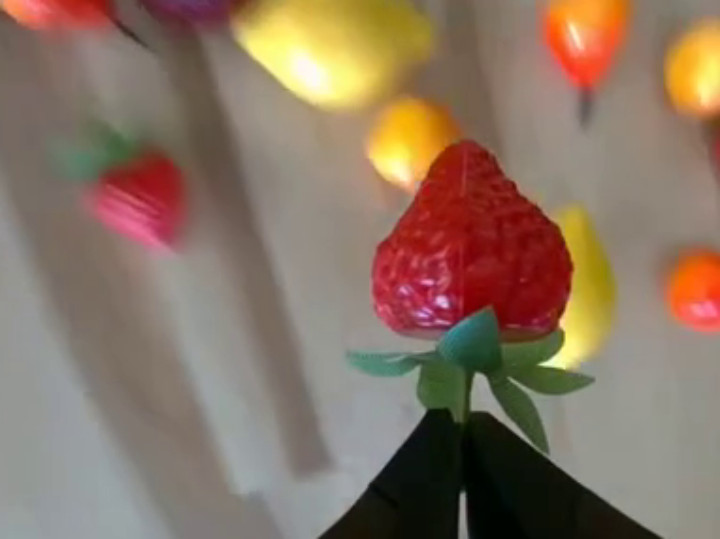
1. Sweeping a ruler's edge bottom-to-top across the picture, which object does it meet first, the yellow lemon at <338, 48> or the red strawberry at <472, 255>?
the red strawberry
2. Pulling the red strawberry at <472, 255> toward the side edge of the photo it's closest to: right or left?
right
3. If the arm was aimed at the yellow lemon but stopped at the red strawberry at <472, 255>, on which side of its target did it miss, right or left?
right
